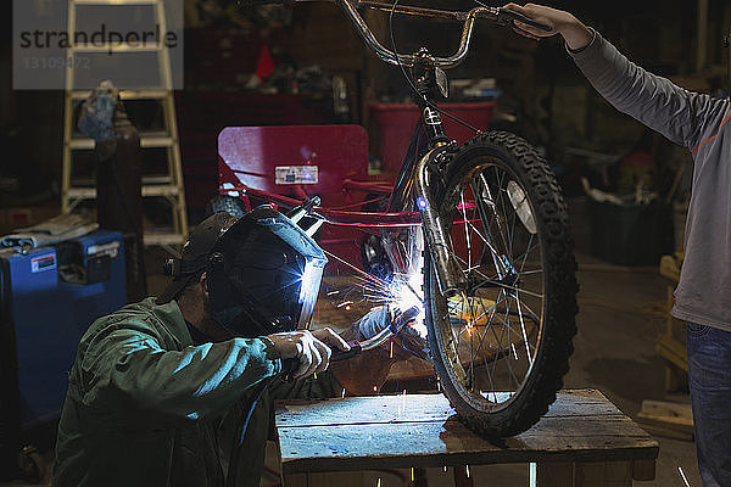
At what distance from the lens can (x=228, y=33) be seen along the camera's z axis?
7426 mm

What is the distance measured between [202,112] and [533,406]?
216 inches

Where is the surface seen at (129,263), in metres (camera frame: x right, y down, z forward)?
(-1.14, 0.10, 4.07)

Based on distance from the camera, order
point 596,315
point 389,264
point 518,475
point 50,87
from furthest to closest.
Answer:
point 50,87
point 596,315
point 518,475
point 389,264

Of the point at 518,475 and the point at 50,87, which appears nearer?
the point at 518,475

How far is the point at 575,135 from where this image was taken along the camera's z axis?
9.48 metres

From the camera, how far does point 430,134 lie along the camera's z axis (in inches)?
82.5

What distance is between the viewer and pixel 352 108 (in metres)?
6.43

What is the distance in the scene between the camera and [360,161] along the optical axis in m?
2.98

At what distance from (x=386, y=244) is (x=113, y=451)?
0.99 metres

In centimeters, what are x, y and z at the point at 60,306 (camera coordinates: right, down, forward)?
(-132, 27, 364)

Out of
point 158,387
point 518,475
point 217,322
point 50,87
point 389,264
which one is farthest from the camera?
point 50,87

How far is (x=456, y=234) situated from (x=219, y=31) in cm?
577

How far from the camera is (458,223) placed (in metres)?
2.17

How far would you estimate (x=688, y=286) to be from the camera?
2.14 metres

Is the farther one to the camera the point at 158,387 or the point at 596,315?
the point at 596,315

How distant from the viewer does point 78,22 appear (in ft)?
20.7

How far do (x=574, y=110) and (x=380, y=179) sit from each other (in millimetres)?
7012

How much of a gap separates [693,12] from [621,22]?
2.83 ft

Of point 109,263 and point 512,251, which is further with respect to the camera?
point 109,263

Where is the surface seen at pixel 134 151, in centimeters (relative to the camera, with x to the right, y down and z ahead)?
(-111, -44, 404)

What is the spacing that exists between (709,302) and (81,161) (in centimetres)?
737

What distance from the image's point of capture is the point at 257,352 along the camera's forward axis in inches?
64.7
